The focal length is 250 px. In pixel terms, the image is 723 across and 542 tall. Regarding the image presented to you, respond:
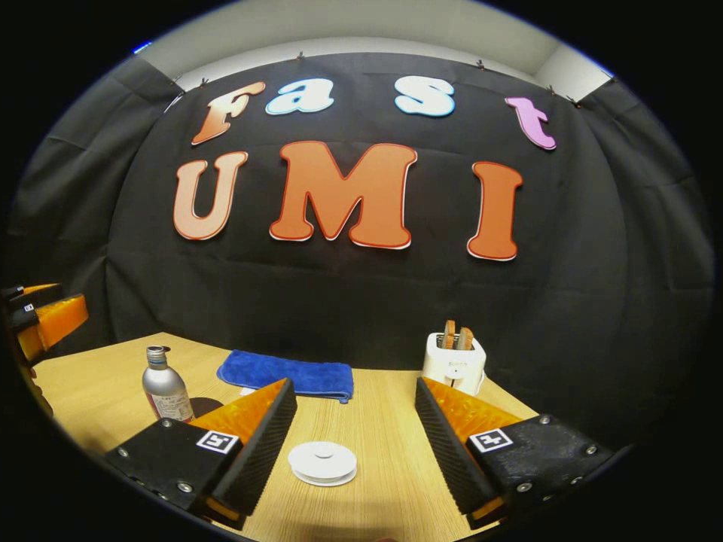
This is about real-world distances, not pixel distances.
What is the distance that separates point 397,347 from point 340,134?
676 millimetres

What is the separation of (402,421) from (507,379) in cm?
44.0

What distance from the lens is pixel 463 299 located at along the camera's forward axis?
1.926 ft

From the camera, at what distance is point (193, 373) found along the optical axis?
0.436m

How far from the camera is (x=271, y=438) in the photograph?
83mm

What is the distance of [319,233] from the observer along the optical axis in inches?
23.12

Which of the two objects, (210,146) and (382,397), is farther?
(210,146)

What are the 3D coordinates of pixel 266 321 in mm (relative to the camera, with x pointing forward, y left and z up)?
(615, 261, -156)

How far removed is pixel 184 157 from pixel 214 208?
0.295m

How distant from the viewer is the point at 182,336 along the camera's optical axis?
24.64 inches

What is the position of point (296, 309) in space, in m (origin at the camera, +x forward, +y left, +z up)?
(0.610, 0.171, -0.116)

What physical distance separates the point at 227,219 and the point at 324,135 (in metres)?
0.377

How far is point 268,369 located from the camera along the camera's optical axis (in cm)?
52.1

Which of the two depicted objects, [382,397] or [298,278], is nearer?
[382,397]

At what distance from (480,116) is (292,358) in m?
1.010

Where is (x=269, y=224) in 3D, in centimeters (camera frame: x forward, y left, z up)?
(58.9, 24.1, 14.0)

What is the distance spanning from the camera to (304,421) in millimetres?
350

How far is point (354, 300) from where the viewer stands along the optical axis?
1.970 ft

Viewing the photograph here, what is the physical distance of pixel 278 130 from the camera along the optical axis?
563mm

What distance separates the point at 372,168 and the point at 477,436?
61.5 centimetres
